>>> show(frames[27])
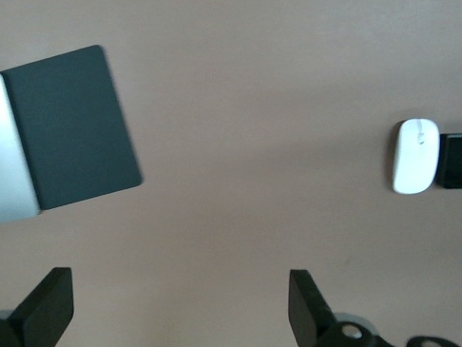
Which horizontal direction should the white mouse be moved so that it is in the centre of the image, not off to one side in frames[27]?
Left.
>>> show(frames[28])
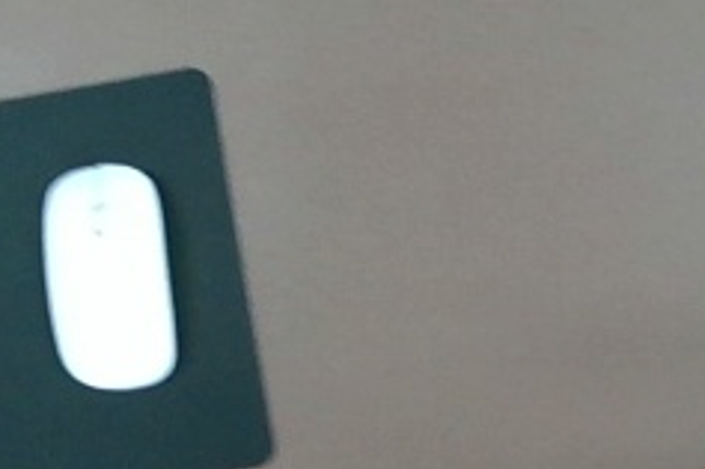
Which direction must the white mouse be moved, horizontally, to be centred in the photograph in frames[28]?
Right.
